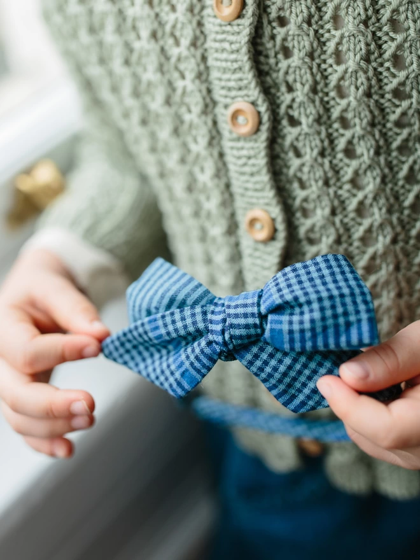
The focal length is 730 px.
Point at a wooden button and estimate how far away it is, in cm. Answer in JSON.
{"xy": [243, 118], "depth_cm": 30.2}
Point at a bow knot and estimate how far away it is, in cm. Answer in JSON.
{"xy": [247, 328], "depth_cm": 26.6}
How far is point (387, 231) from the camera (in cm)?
31.7
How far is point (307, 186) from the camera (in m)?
0.317
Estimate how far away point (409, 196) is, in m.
0.312
